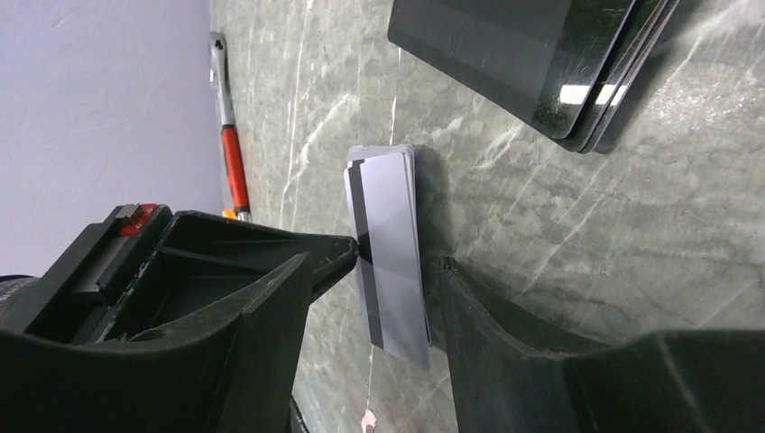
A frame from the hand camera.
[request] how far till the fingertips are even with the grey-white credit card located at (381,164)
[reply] 1.5 inches.
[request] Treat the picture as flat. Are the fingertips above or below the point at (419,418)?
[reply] Above.
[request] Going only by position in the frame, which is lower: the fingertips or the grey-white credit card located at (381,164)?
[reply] The fingertips.
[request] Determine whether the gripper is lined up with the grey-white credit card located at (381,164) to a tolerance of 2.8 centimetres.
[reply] Yes.
